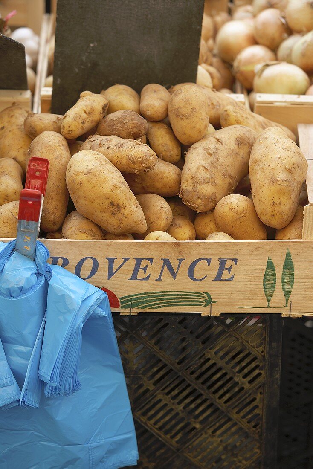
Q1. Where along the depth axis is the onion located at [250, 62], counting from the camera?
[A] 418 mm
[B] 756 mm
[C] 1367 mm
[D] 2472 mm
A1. C

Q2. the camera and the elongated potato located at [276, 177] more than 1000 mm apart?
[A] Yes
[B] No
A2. B

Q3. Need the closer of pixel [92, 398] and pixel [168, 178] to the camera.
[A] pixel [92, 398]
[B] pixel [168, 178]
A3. A

